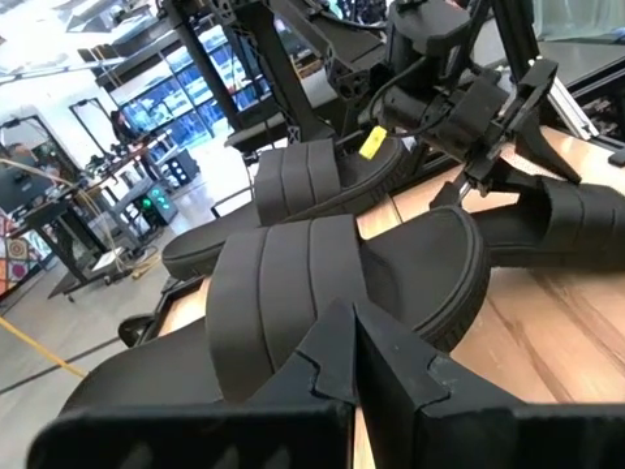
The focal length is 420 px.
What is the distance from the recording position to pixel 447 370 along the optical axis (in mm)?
67

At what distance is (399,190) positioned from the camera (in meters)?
0.724

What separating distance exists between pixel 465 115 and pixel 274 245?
0.230m

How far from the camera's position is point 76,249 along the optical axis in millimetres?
4617

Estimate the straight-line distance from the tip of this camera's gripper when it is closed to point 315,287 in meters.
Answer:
0.101

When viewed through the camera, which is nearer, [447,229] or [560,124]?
[447,229]

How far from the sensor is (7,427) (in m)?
2.667

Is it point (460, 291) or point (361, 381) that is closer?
point (361, 381)

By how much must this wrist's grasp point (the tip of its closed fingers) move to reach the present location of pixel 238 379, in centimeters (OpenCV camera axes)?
(-4.5, 4.9, 9.0)

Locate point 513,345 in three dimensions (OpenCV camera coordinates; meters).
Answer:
(0.171, 0.095, 0.357)

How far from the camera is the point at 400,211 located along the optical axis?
0.661 meters

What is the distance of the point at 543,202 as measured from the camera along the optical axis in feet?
1.303

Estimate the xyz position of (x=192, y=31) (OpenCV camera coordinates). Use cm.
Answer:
(-33.8, -56.8, 118.1)

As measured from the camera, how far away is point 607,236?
346 mm

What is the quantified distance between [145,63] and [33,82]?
1.287 meters

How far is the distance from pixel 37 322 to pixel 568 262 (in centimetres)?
507.7

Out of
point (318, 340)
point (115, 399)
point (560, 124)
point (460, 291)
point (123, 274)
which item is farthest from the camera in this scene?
point (123, 274)

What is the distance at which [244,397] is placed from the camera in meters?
0.204

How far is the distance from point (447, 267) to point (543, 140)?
10.33 inches

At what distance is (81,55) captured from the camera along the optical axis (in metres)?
4.957

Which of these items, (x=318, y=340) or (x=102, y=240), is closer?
(x=318, y=340)

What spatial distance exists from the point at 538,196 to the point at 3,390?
4070mm

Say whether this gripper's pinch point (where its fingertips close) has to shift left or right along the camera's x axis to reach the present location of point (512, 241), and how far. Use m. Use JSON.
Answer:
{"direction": "right", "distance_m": 0.171}

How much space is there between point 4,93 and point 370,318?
20.011ft

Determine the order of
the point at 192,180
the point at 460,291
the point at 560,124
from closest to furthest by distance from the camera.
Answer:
the point at 460,291 < the point at 560,124 < the point at 192,180

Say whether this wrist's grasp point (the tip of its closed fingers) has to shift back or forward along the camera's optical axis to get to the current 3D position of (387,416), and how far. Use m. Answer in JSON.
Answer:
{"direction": "back", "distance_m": 0.036}

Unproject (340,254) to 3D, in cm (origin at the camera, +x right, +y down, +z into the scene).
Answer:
(1.5, 1.1, 22.1)
